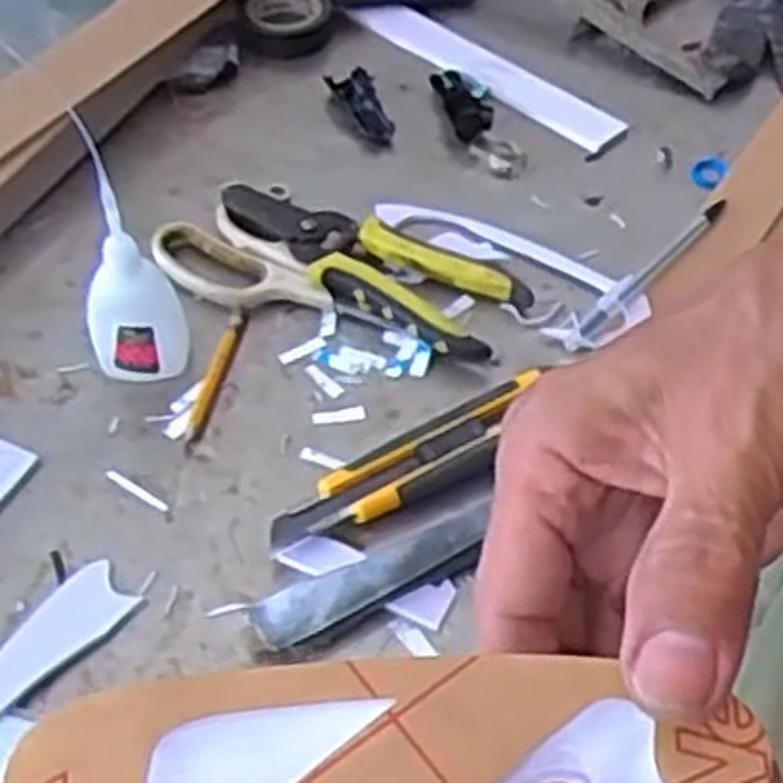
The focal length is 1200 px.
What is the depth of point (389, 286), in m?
0.621
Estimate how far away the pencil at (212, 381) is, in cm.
58.8
